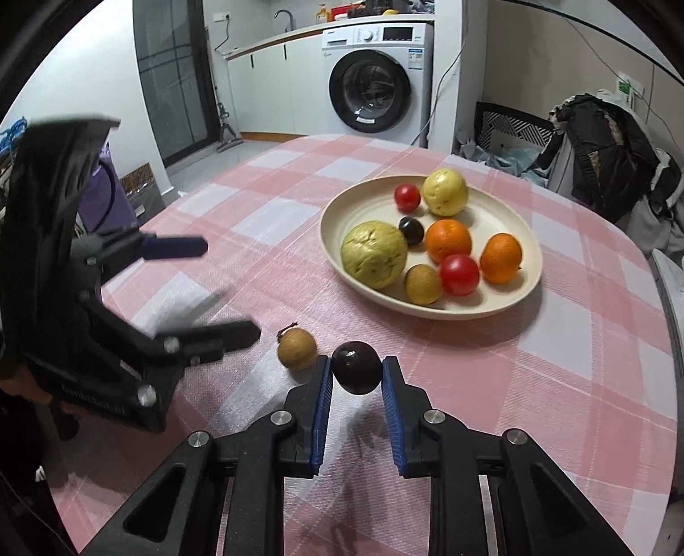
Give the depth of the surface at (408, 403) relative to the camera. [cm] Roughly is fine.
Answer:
8
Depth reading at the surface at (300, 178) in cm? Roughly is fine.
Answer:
36
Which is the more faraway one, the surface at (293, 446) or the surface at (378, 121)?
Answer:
surface at (378, 121)
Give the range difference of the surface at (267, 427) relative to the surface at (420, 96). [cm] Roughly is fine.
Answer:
-96
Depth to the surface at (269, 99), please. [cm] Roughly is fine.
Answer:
167
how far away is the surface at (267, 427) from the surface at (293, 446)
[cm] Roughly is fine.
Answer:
1
